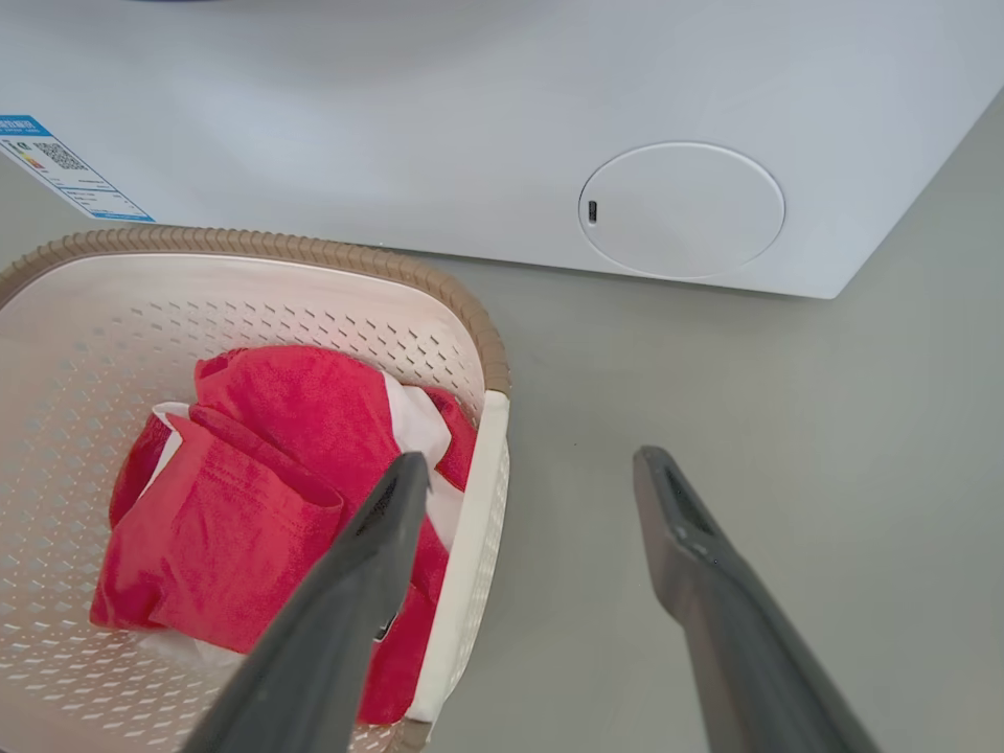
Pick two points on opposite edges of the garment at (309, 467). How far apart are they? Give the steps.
Actual span ≈ 15.9 cm
Edges: (242, 651), (349, 358)
Apparent span = √((349 − 242)² + (651 − 358)²) = 312 px
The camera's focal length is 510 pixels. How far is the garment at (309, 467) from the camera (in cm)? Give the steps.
Distance = focal length × actual span / apparent span = 510 × 15.9 / 312 = 26.0 cm
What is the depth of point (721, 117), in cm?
21.7
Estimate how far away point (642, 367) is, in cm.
35.8
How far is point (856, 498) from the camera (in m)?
0.312
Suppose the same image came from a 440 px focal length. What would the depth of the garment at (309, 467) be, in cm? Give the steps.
Distance = focal length × actual span / apparent span = 440 × 15.9 / 312 = 22.4 cm
